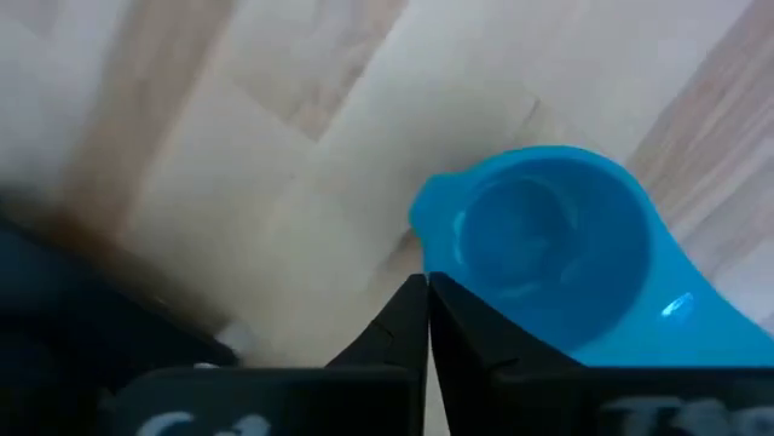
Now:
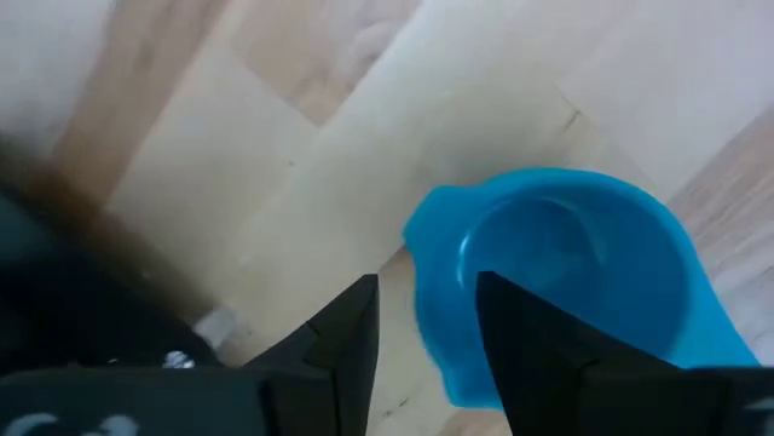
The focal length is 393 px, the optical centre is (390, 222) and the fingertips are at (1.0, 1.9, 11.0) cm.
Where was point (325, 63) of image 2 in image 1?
[315, 82]
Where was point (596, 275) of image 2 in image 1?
[571, 241]
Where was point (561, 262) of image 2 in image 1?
[541, 234]
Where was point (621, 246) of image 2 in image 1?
[592, 208]
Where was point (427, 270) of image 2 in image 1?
[433, 251]
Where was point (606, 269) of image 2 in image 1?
[579, 234]
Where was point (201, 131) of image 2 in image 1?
[204, 157]
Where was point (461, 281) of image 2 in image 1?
[460, 260]
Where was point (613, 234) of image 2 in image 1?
[584, 199]
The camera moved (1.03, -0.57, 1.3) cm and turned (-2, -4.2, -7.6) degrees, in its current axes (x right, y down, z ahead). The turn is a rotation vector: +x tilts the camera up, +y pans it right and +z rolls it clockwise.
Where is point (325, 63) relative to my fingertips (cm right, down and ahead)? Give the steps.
Match in image 1: (315, 82)
Lens distortion: small
Corrected for the turn = (315, 82) rotated by (2, 4.2, 7.6) degrees = (364, 61)
Disparity in x = 364 - 325 = 39 px
Pixels from centre = 364 - 390 = -26 px
Depth = (focal length * move right - pixels from centre * move ahead) / disparity = (393 * 1.03 - (-26) * 1.3) / 39 = (404.79 - (-33.8)) / 39 = 438.59 / 39 = 11.2 cm
Right of the camera = (x - centre x) * depth / focal length = (325 - 390) * 11.2 / 393 = -1.9 cm
Down from the camera = (y - centre y) * depth / focal length = (63 - 222) * 11.2 / 393 = -4.5 cm
From the fingertips = (right, down, depth) - fingertips = (-1.9, -4.5, 11.2) - (1.0, 1.9, 11.0) = (-2.9, -6.4, 0.2) cm
Between the fingers? no
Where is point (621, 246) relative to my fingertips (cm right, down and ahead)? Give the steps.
Match in image 1: (592, 208)
Lens distortion: small
Corrected for the turn = (592, 208) rotated by (2, 4.2, 7.6) degrees = (631, 223)
Disparity in y = 223 - 246 = -23 px
Pixels from centre = 223 - 222 = 1 px
Depth = (focal length * move down - pixels from centre * move ahead) / disparity = (393 * (-0.57) - 1 * 1.3) / (-23) = (-224.01 - 1.3) / (-23) = -225.31 / (-23) = 9.8 cm
Right of the camera = (x - centre x) * depth / focal length = (621 - 390) * 9.8 / 393 = 5.8 cm
Down from the camera = (y - centre y) * depth / focal length = (246 - 222) * 9.8 / 393 = 0.6 cm
From the fingertips = (right, down, depth) - fingertips = (5.8, 0.6, 9.8) - (1.0, 1.9, 11.0) = (4.8, -1.3, -1.2) cm
Between the fingers? maybe
